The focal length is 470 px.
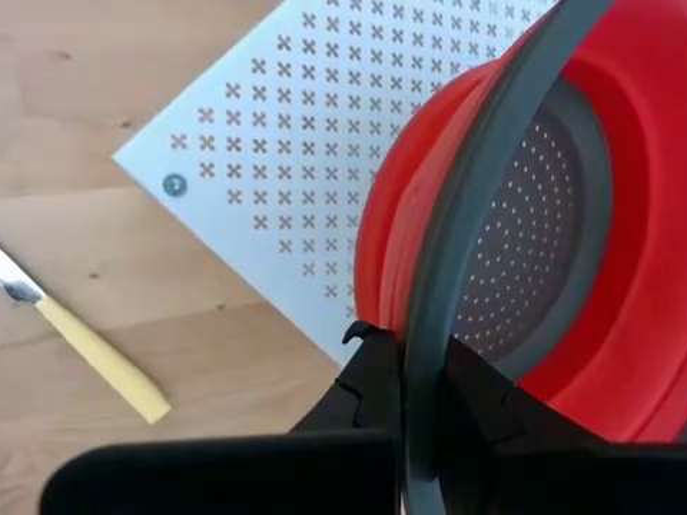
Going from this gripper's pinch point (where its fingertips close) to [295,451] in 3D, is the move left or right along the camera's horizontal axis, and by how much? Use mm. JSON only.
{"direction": "left", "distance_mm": 20}

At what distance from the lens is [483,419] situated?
0.205 feet

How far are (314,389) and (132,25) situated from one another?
0.292m

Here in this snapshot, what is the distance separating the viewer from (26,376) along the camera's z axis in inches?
11.99

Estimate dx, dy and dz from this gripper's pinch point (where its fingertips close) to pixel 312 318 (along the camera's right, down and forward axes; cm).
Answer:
(-3.0, 1.0, 11.8)

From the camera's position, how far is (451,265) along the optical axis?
8.0 centimetres

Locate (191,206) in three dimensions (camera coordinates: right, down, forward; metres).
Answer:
(-0.065, -0.022, 0.202)

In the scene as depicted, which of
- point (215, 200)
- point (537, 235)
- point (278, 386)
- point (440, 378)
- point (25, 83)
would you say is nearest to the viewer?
point (440, 378)

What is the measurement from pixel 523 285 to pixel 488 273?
0.020 metres

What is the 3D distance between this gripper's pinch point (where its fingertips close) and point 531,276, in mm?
88

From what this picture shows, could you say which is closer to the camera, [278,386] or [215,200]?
[215,200]

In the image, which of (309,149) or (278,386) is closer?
(309,149)

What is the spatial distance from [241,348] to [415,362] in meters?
0.290

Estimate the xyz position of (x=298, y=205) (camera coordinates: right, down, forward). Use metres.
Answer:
(-0.021, -0.024, 0.218)

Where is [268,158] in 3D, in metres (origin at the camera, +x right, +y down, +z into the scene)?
(-0.034, -0.045, 0.211)

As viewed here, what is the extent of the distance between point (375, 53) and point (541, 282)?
132 mm

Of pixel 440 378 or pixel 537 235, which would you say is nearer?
pixel 440 378

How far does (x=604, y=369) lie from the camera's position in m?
0.174

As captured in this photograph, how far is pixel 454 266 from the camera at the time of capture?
8.0 centimetres

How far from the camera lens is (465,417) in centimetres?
6.7

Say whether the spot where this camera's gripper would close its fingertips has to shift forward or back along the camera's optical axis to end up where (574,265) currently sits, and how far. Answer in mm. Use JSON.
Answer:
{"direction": "forward", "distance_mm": 75}

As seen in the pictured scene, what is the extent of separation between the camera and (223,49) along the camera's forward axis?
327 mm

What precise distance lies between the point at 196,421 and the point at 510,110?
0.336 m

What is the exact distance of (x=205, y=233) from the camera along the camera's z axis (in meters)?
0.205

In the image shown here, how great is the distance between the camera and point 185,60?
1.047 feet

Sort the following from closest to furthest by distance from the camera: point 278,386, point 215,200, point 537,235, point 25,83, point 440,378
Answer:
1. point 440,378
2. point 537,235
3. point 215,200
4. point 25,83
5. point 278,386
